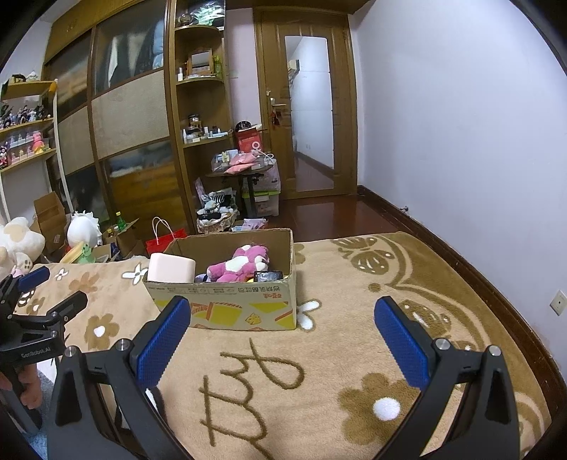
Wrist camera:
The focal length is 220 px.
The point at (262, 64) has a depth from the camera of 1.49 m.
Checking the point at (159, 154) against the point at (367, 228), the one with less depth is the point at (159, 154).
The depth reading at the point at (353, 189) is 2.18 m.
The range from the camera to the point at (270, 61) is 1.49 m.
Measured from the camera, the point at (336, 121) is 1.83 m away.
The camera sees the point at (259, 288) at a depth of 0.28 m.
